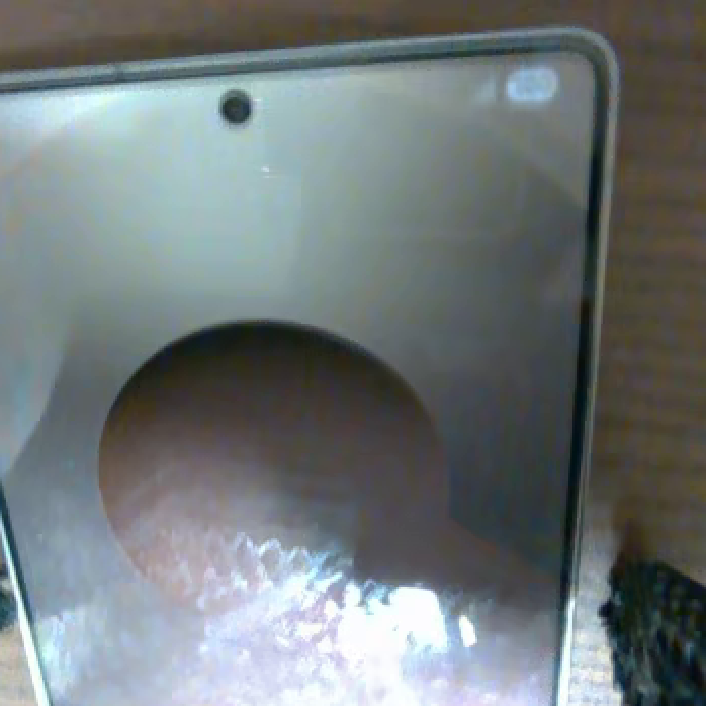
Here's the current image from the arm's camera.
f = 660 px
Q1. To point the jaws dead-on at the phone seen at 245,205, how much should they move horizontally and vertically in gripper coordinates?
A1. left by 7 mm / up by 54 mm

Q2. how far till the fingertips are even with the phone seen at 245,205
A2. 10 mm

